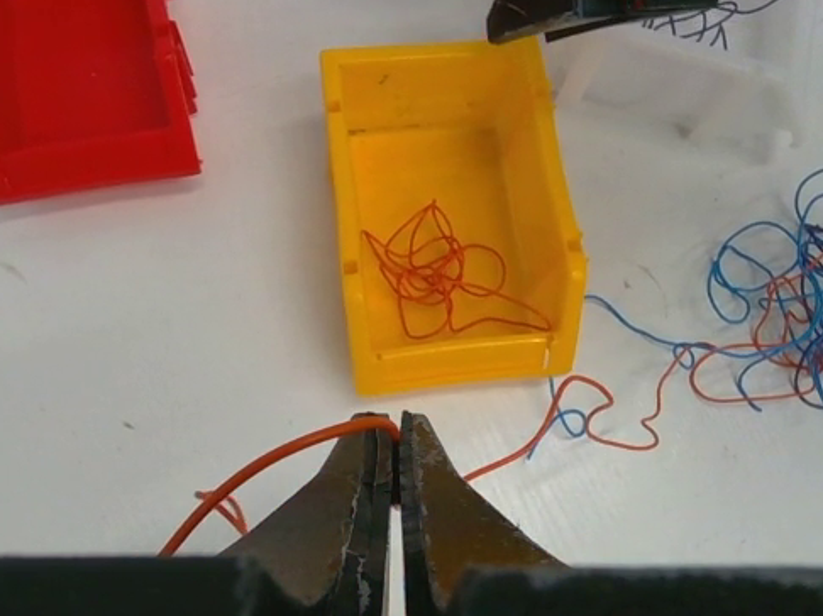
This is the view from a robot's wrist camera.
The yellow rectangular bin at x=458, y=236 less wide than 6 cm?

No

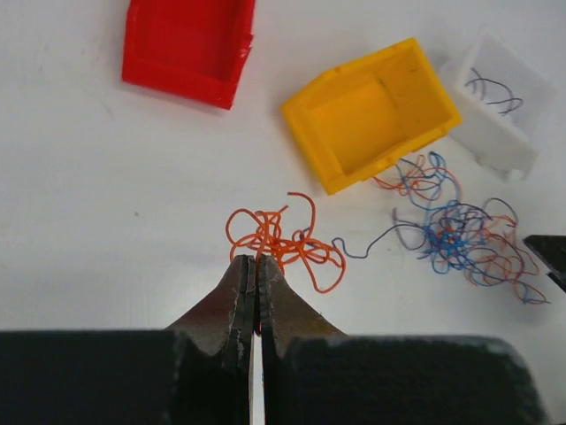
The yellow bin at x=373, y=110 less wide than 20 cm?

Yes

